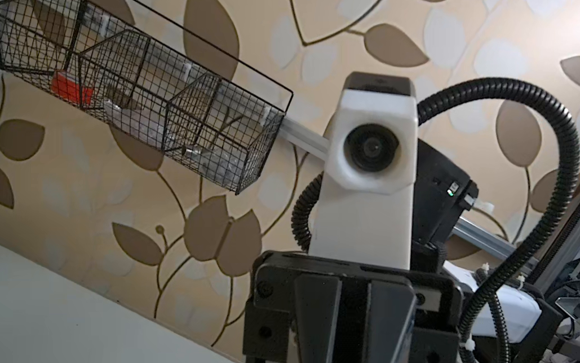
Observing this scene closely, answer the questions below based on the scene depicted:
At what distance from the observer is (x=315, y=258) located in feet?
0.59

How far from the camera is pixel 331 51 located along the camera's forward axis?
2.114ft

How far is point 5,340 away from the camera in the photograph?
1.849 feet

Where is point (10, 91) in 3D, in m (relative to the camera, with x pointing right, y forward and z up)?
(-0.489, 0.761, 0.144)

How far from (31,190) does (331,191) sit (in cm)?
79.9

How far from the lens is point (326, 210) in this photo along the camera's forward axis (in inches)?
6.79

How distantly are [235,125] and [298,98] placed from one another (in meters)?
0.12

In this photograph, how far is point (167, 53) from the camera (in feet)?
2.17

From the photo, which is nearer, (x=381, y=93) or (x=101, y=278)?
(x=381, y=93)

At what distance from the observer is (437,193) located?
0.24 meters

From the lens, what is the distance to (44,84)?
612mm

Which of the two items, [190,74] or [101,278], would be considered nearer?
[190,74]

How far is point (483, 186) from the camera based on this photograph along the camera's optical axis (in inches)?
24.88

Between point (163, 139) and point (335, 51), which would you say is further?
point (335, 51)

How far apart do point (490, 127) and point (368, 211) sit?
555 millimetres

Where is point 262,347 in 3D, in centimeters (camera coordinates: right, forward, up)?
(-1.3, 18.2, -7.7)

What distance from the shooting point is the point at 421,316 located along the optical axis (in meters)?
0.17

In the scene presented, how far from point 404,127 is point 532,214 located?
629mm

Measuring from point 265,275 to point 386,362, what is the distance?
6.8cm

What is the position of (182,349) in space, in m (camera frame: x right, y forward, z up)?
(-0.186, 0.673, -0.280)

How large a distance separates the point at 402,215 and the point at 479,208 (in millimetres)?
558

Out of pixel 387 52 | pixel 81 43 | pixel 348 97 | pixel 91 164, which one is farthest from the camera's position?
pixel 91 164

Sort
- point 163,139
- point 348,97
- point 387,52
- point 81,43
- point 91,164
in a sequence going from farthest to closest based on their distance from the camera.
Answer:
point 91,164 > point 81,43 > point 387,52 > point 163,139 > point 348,97
